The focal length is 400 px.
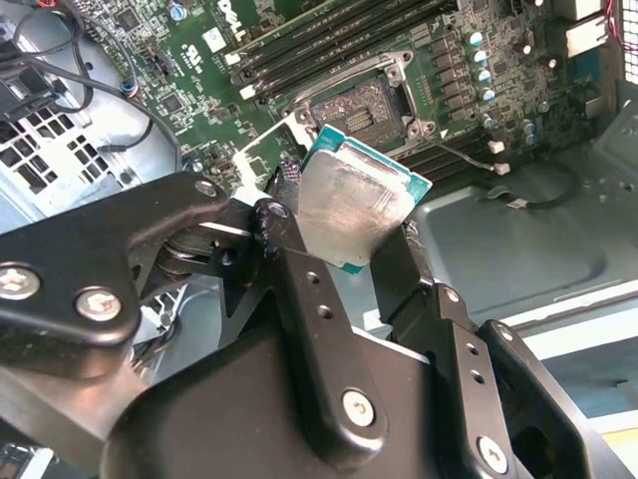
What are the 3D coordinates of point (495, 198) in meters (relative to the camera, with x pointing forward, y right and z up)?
(0.312, 0.142, 0.031)

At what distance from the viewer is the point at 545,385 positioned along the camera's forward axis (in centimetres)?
9.6

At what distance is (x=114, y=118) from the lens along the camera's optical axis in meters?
0.316

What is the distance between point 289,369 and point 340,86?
252mm

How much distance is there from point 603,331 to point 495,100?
0.565 ft

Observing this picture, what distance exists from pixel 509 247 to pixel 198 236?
23.2 cm

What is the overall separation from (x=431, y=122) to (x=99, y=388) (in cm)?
29.0

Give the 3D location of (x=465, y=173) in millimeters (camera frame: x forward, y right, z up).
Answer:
(324, 122, 53)

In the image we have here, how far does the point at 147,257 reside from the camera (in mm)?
85

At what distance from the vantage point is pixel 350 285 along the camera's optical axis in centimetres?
30.6

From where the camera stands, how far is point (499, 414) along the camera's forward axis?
0.077m

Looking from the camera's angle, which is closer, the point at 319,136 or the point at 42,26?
the point at 319,136

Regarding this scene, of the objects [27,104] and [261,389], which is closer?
[261,389]

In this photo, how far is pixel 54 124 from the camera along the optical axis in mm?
293

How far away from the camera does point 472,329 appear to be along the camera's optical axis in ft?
0.368

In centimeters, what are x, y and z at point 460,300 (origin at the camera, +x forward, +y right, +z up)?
(12.0, 4.3, -1.9)

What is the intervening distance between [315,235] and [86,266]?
9.3 centimetres

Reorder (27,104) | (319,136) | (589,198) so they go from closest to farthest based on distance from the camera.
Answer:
1. (319,136)
2. (27,104)
3. (589,198)

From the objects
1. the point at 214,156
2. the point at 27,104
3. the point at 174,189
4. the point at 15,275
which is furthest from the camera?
the point at 214,156

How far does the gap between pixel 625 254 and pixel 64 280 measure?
26.6 cm

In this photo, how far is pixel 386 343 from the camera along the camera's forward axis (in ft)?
0.297

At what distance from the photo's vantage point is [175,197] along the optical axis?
3.72 inches

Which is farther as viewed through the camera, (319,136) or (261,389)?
(319,136)
